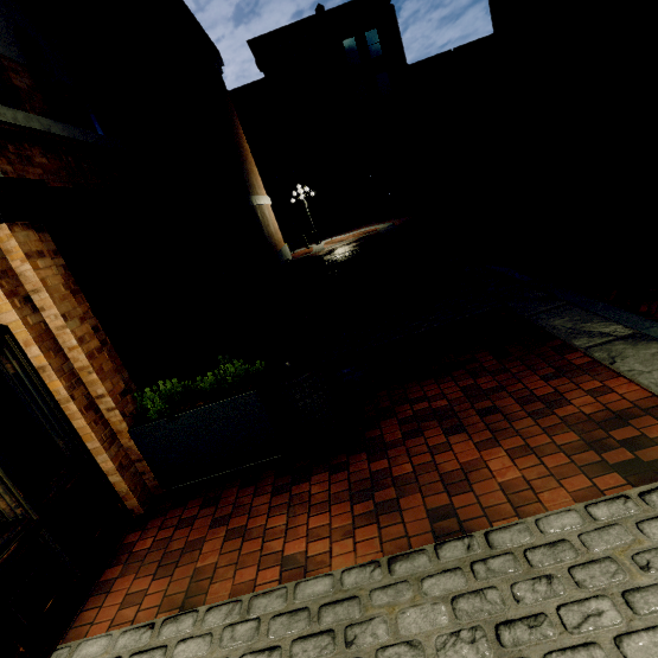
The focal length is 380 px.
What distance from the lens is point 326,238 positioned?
27.2 m

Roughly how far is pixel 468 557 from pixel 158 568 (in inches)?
103

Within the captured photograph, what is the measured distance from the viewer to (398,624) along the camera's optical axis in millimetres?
2208

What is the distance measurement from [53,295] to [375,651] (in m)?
3.90

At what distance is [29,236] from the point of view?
3619 millimetres

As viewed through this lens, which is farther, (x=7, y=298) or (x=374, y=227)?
(x=374, y=227)

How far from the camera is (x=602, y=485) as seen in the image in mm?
2593

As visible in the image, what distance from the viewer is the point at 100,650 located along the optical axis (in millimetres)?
2729

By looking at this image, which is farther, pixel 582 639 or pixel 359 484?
pixel 359 484

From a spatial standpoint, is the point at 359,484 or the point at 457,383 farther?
the point at 457,383

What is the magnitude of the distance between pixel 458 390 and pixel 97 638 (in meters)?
3.81

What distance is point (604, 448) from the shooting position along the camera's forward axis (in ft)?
9.44

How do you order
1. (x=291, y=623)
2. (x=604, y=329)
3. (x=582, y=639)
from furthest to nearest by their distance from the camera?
(x=604, y=329)
(x=291, y=623)
(x=582, y=639)

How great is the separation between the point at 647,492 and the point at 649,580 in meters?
0.64

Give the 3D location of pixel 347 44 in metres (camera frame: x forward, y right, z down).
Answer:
(29.87, 1.55, -22.28)

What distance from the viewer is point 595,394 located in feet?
11.3

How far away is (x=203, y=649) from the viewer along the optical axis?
2477 millimetres

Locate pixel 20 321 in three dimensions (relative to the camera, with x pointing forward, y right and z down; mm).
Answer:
(3433, -2723, -61)

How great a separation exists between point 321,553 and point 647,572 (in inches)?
79.8

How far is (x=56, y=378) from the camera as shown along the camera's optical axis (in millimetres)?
3611

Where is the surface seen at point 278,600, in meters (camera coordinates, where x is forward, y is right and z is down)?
(2.61, -0.35, 1.87)

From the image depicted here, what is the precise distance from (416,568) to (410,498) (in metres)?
0.62

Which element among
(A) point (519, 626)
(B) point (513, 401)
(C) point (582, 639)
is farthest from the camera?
(B) point (513, 401)
